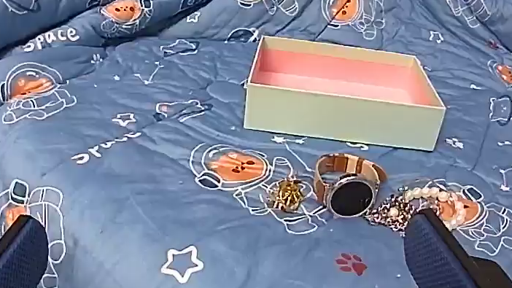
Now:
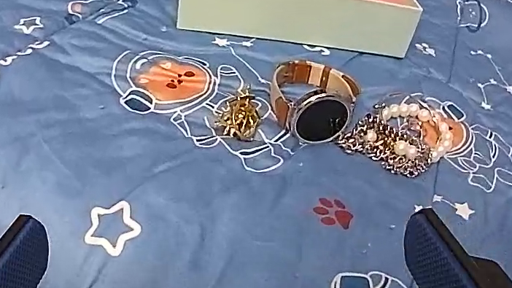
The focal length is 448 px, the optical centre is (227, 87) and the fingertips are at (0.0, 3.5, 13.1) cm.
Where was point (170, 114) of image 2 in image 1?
[233, 190]
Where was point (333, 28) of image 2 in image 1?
[372, 127]
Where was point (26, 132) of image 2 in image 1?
[122, 196]
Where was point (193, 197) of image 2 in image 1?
[244, 248]
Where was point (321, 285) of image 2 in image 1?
out of view
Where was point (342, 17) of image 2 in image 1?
[379, 118]
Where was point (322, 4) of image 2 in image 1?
[362, 107]
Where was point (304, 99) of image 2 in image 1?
[337, 181]
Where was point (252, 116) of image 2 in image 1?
[297, 195]
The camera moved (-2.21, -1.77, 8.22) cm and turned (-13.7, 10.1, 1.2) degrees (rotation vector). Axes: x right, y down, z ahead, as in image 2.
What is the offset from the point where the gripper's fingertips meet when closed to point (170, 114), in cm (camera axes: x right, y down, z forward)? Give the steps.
In image 1: (233, 190)
Lens distortion: too large to triangulate
Depth by eye ≈ 26.7 cm
Right of the camera = (x - centre x) · depth / focal length = (170 - 227) · 26.7 / 448 = -3.4 cm
Down from the camera = (y - centre y) · depth / focal length = (114 - 87) · 26.7 / 448 = 1.6 cm
Offset = (right, down, depth) - fingertips = (-3.4, 1.6, 26.7) - (0.0, 3.5, 13.1) = (-3.4, -1.9, 13.6) cm
Would closing now pinch that exact spot? no
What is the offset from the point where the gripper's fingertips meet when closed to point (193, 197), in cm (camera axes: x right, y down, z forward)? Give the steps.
In image 1: (244, 248)
Lens distortion: too large to triangulate
Depth by eye ≈ 21.9 cm
Right of the camera = (x - centre x) · depth / focal length = (193 - 227) · 21.9 / 448 = -1.7 cm
Down from the camera = (y - centre y) · depth / focal length = (197 - 87) · 21.9 / 448 = 5.4 cm
Offset = (right, down, depth) - fingertips = (-1.7, 5.4, 21.9) - (0.0, 3.5, 13.1) = (-1.7, 1.9, 8.8) cm
Would closing now pinch that exact spot? no
